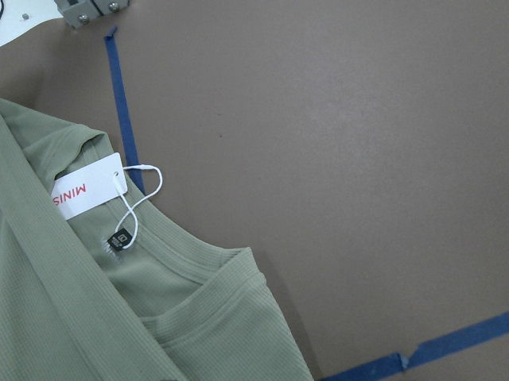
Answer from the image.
Operator: Whats the length of the tag at pixel 85,188
Answer in mm.
Robot: around 60 millimeters
